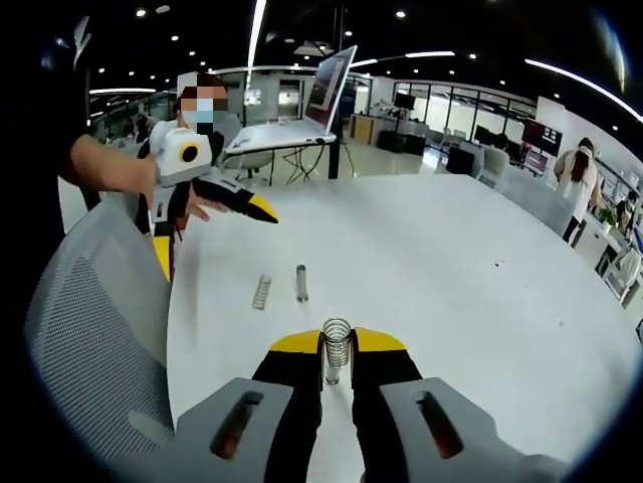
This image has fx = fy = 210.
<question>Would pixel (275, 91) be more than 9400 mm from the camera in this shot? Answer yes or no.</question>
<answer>No</answer>
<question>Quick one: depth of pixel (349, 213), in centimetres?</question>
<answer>48.2 cm</answer>
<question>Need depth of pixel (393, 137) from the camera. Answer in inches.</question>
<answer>167.8 in</answer>
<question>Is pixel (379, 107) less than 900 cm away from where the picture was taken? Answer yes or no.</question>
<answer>Yes</answer>
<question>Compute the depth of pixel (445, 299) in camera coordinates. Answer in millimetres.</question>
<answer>286 mm</answer>
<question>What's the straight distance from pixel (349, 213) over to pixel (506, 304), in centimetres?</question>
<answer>38.6 cm</answer>
